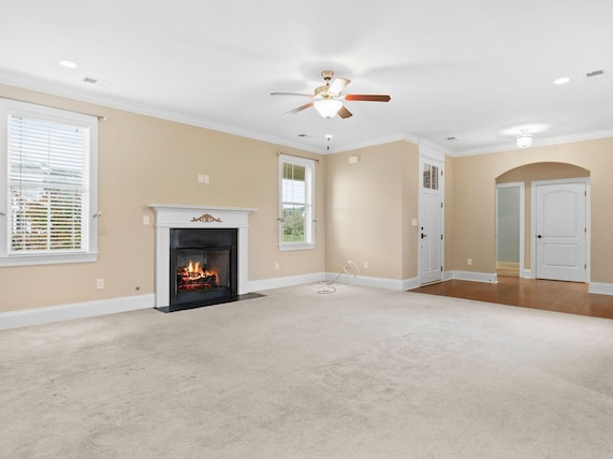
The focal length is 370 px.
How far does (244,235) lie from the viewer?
6082 millimetres

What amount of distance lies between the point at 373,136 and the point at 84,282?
498cm

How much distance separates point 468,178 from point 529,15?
5.18 metres

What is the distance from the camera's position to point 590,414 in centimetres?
219

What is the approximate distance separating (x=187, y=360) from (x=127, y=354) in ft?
1.94

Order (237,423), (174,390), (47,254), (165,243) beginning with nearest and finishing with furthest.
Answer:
(237,423)
(174,390)
(47,254)
(165,243)

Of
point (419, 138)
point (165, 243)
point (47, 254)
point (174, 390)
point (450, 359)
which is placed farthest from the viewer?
point (419, 138)

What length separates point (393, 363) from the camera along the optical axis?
3040mm

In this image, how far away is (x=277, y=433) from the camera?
1995mm

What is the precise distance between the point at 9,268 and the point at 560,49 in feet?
19.5

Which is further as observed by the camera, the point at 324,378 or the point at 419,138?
the point at 419,138

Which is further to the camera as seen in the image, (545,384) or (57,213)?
(57,213)

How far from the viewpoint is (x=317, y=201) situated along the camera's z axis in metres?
7.47

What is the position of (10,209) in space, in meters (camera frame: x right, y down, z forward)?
(-3.21, -0.22, 4.03)

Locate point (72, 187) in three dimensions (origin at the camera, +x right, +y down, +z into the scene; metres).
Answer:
(-2.80, -0.51, 4.44)

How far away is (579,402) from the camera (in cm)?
234

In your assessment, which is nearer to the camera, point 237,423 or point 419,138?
point 237,423

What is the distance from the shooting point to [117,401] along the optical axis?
2363 mm

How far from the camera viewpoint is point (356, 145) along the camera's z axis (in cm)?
706

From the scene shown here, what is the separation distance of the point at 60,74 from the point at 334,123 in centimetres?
357

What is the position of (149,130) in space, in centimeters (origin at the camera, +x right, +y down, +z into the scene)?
(-216, -137, 510)

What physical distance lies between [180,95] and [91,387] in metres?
3.44

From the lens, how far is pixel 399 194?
6452 millimetres
